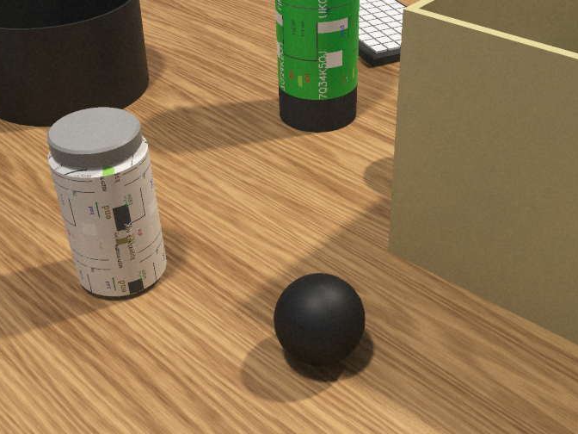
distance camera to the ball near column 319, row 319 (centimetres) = 51.8
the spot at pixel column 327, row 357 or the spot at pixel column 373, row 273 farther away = spot at pixel column 373, row 273
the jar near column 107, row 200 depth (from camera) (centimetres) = 56.4
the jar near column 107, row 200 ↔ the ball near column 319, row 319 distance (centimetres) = 18.1
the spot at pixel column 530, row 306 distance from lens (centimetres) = 58.1
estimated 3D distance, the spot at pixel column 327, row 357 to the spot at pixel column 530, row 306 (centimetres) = 17.1
